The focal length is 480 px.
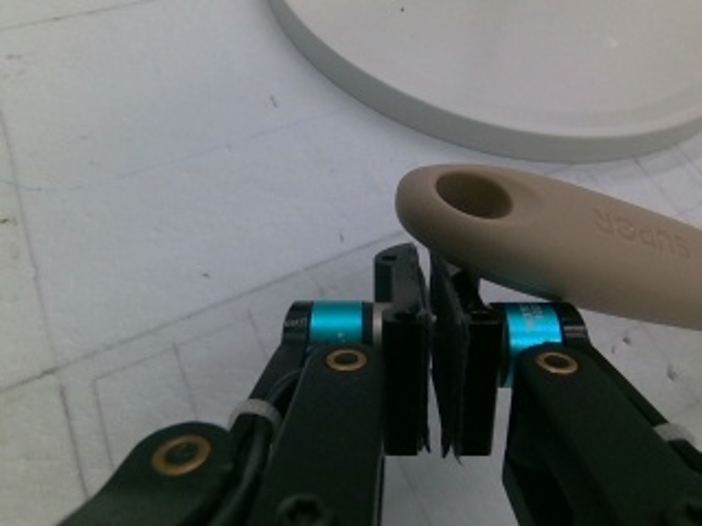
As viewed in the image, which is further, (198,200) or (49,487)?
(198,200)

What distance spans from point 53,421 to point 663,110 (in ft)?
0.663

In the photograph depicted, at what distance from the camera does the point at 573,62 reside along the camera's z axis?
16.5 centimetres

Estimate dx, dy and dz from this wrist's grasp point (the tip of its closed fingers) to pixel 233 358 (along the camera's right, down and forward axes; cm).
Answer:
(-4.5, 1.7, 0.9)

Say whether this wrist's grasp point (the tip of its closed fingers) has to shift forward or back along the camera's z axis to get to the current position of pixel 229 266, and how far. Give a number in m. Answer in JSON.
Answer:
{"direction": "forward", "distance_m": 0.021}

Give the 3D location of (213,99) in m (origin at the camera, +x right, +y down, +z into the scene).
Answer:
(-0.045, -0.054, 0.161)

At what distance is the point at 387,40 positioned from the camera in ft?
0.536

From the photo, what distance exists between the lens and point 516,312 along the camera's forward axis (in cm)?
8.2

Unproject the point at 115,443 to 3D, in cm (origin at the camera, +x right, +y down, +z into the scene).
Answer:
(-5.4, 4.2, 11.2)

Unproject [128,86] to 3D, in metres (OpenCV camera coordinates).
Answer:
(-0.074, -0.059, 0.162)

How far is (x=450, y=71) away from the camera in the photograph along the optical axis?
159 millimetres

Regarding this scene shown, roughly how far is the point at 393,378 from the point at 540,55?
0.141m

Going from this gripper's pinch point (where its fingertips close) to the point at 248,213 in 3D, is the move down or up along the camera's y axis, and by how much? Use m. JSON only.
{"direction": "up", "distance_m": 0.022}

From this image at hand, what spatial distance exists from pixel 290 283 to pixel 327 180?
0.036m

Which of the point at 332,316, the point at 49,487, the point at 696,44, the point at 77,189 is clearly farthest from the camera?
the point at 696,44

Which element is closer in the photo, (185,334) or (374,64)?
(185,334)

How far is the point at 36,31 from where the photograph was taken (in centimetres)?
17.1

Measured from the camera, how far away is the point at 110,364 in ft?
0.393

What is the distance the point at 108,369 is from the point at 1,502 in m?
0.033

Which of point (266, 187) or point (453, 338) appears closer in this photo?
point (453, 338)

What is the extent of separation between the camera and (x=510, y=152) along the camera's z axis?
0.507ft

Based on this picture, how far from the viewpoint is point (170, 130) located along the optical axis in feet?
0.505

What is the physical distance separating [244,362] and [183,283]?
2.8 cm

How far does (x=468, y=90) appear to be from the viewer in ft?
0.508

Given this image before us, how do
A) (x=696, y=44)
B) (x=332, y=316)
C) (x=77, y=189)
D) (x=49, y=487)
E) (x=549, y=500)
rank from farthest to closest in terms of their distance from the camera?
(x=696, y=44) → (x=77, y=189) → (x=49, y=487) → (x=332, y=316) → (x=549, y=500)

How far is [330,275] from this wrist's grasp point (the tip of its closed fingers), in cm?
3.0

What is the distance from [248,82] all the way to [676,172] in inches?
5.95
